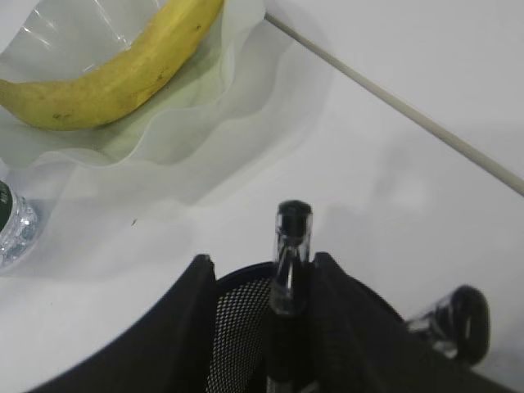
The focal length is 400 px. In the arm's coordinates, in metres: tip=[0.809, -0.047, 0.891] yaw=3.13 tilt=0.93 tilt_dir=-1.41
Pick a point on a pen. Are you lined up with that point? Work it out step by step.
Pen: at (292, 246)
Spot straight below the gripper: (303, 320)
Error right in the picture ≈ 0.012 m (measured in the arm's xy plane; from this camera angle, the point appears left of the landing spot)
Error up in the picture ≈ 0.000 m
Picture right, in the arm's axes = (cos(yaw), sin(yaw)) = (cos(3.13), sin(3.13)) = (-1.000, 0.012)
Picture up, in the arm's axes = (-sin(yaw), cos(yaw)) = (-0.012, -1.000)
Move = error right · picture right + error up · picture up = 0.012 · (-1.000, 0.012) + 0.000 · (-0.012, -1.000) = (-0.012, 0.000) m
Target = tip + move = (0.809, -0.047) + (-0.012, 0.000) = (0.797, -0.047) m
Distance to move = √((-0.012)² + 0.000²) = 0.012 m
Lined up (within 0.02 m)? 0.012 < 0.02, so yes
